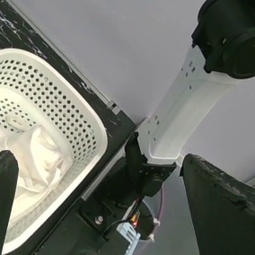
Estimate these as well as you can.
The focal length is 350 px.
How far off is the point at (108,82) from whoever took this picture?
92.8 cm
What's the range from the camera to the point at (82,53)?
91.9 cm
Checking: how far is the point at (181,136) from my camera right now?
51.3 cm
So how far away from us is the point at (203,205) in this picture?
12.7 cm
depth of the point at (66,178)
53.0 cm
What is the distance between the camera and the point at (112,26)?
86.2 cm
Under 190 cm from the camera, the point at (128,66)? Write 1 for yes and 0 for no.
1
need distance the point at (181,136) to the point at (82,53)
49.8 cm
